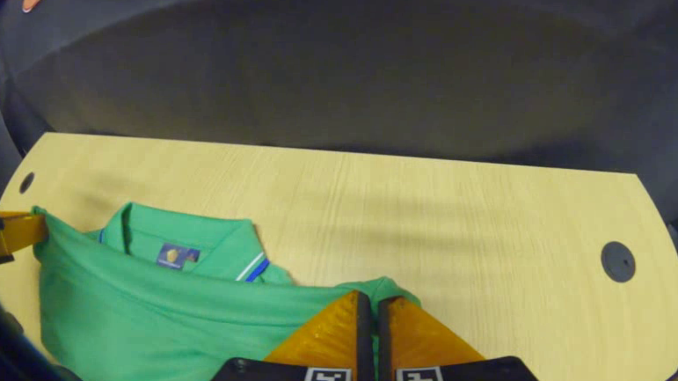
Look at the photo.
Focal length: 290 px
depth margin pixel 415,41 over pixel 395,351 = 92 mm
pixel 244,347 depth estimate = 154 mm
pixel 531,44 camera distance = 155 mm
pixel 159,315 observed depth = 161 mm
pixel 465,188 depth estimate = 249 mm
depth to pixel 554,66 = 165 mm
